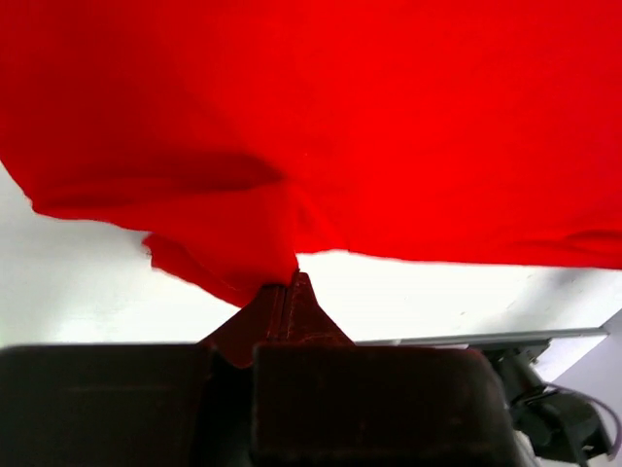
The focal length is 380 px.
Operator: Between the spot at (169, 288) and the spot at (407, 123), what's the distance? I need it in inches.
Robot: 7.7 in.
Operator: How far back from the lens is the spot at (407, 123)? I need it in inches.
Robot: 9.5 in.
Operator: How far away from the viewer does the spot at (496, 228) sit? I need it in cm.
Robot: 32.9 cm.
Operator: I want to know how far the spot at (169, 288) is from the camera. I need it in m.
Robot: 0.270 m.
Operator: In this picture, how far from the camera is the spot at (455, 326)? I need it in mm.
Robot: 466 mm.
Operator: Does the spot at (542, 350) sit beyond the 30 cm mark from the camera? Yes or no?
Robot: Yes.
